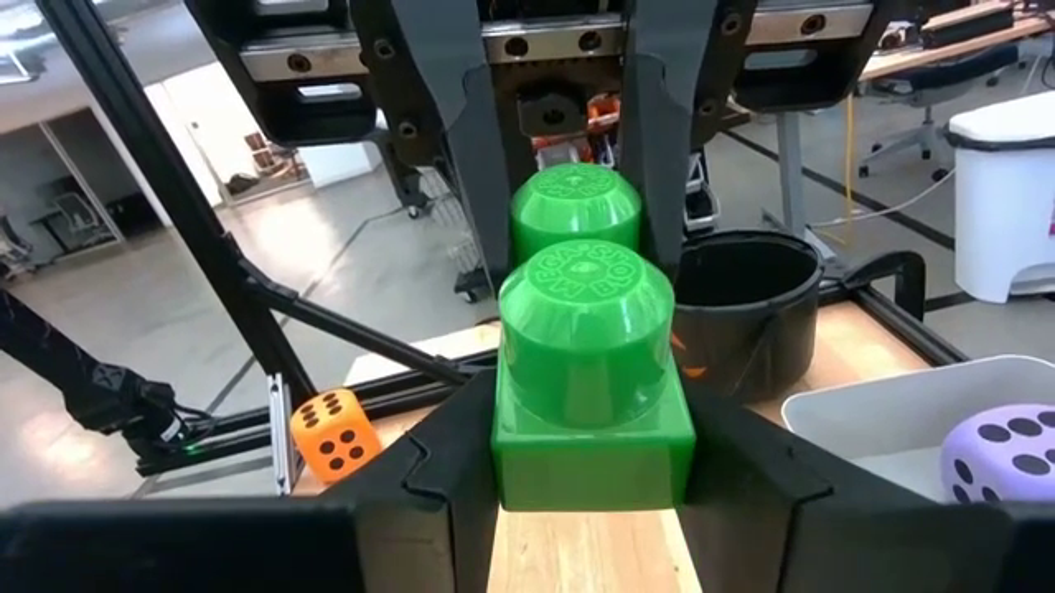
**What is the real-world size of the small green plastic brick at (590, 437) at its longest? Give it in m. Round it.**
0.04

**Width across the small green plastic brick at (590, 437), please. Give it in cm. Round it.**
3

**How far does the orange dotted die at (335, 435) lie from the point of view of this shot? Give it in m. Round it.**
0.61

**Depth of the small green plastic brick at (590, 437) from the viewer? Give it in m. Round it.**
0.08

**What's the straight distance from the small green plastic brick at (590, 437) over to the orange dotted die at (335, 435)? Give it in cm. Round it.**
60

